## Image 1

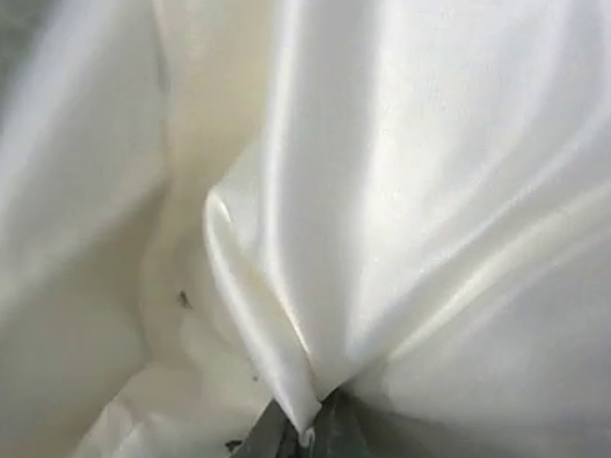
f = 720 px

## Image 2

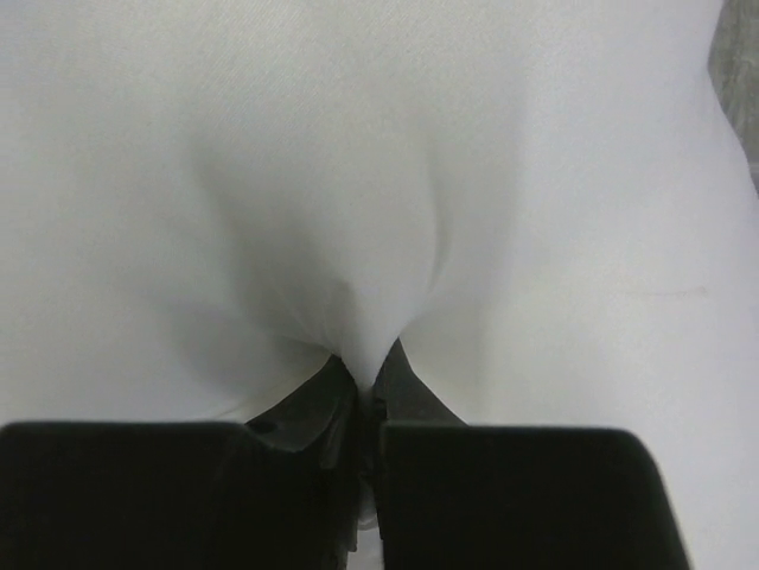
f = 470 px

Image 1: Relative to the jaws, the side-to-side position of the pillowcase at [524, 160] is 4.6 cm right.
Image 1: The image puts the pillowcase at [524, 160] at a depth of 15.8 cm.
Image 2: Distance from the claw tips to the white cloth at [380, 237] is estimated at 3.4 cm.
